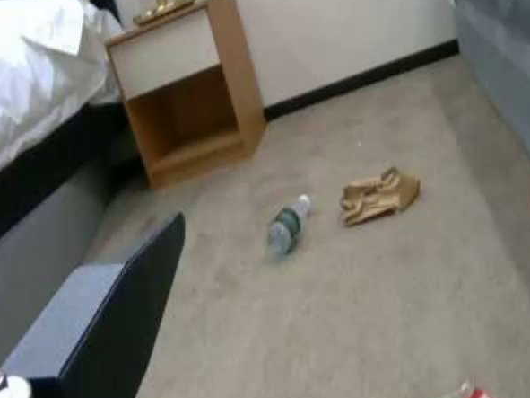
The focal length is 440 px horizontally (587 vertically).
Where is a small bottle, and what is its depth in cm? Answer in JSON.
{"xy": [286, 228], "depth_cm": 97.0}
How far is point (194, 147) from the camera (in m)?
1.683
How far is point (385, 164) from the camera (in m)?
1.192
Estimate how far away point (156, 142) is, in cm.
170.5
